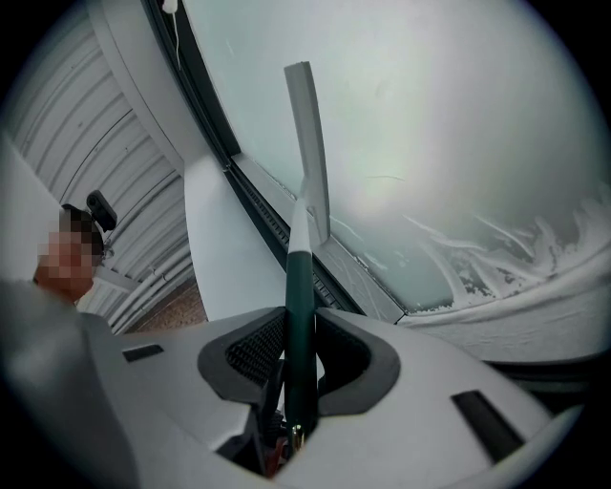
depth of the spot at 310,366 0.086 m.
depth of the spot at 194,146 0.837 m.
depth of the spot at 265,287 0.339 m.
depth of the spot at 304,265 0.113 m.
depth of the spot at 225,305 0.330 m.
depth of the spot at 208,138 0.399 m.
